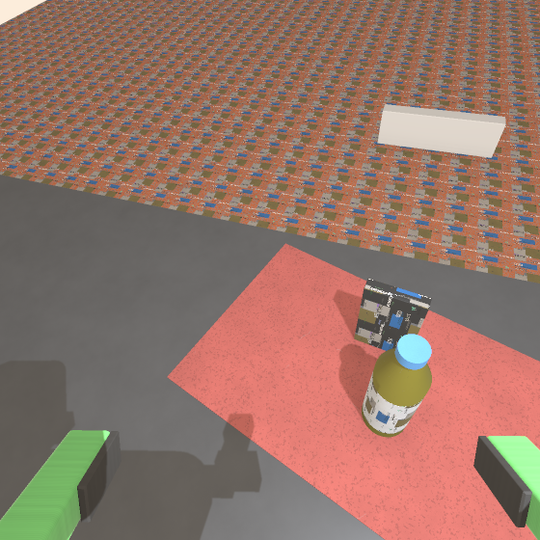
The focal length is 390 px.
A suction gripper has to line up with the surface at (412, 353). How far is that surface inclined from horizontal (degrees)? 0 degrees
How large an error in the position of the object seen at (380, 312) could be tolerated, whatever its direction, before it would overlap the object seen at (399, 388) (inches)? 2.3 inches
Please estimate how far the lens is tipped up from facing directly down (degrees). 39 degrees
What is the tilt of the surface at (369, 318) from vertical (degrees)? 0 degrees
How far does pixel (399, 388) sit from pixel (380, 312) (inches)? 5.0 inches
